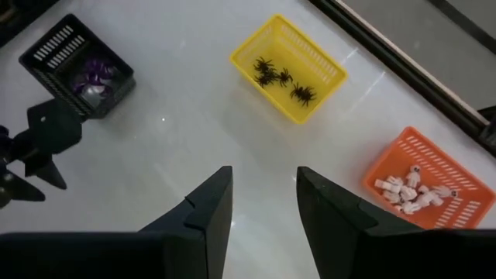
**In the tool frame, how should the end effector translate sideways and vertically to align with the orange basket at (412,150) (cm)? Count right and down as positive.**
(24.9, 10.1)

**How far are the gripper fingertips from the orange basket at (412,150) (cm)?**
37.7

